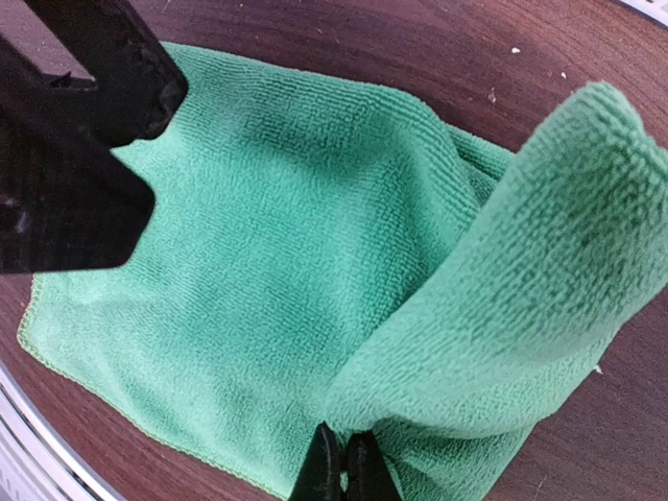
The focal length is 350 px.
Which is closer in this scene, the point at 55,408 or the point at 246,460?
the point at 246,460

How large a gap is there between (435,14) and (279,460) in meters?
0.176

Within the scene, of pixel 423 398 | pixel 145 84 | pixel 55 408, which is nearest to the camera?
pixel 145 84

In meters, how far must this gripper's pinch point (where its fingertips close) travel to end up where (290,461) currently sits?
0.027

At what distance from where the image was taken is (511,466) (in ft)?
0.354

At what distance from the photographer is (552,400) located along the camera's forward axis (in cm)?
7.9

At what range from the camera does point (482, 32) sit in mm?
113

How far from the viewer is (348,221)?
9.9 cm

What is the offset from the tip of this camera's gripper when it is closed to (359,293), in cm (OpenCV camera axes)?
(0.4, -4.2, 0.4)

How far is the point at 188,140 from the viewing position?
11.0 centimetres

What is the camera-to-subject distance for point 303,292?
0.104 m

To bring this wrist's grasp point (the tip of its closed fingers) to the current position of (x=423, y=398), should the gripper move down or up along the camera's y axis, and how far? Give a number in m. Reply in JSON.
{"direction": "up", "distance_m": 0.021}

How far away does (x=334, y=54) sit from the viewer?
0.121m

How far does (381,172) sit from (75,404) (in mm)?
187

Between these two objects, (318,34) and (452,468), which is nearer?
(452,468)

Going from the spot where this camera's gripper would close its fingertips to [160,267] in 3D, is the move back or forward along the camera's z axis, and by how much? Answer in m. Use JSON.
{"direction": "forward", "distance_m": 0.025}

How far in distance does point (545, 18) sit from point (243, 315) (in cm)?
16.6

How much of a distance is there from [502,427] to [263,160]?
0.345ft

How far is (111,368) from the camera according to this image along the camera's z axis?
117mm

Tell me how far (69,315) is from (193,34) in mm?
139

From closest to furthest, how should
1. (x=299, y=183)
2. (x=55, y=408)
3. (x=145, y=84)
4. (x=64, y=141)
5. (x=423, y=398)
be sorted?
(x=64, y=141)
(x=145, y=84)
(x=423, y=398)
(x=299, y=183)
(x=55, y=408)

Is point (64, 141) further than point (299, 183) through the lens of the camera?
No

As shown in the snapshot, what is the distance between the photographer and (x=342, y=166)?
0.099 meters

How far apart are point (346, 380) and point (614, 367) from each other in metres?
0.108

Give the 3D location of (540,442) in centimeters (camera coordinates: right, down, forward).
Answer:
(7.7, 7.4, 10.7)

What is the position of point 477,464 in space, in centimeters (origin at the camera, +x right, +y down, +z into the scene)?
(4.2, 6.5, 8.7)

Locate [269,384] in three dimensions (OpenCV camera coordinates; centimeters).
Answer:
(-2.2, 4.2, 10.3)
